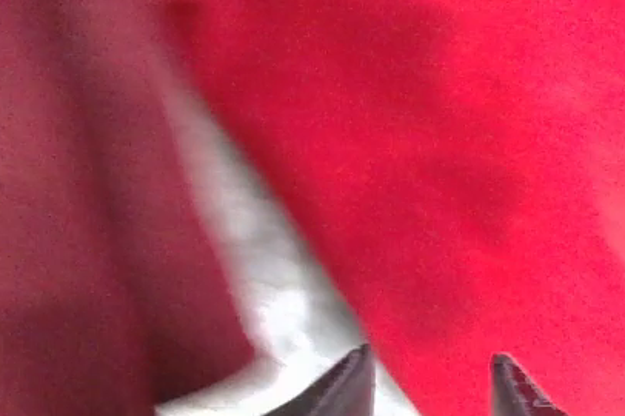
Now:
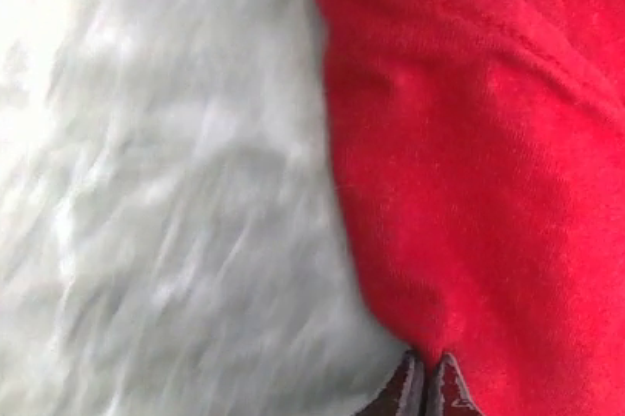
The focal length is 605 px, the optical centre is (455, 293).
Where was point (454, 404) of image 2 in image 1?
on the gripper
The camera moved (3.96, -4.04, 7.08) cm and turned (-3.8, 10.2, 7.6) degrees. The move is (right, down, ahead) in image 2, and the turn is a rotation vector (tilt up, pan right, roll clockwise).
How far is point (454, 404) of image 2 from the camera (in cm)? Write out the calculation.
In image 1: it moves with the camera, so can't triangulate
Estimated depth: about 10.6 cm
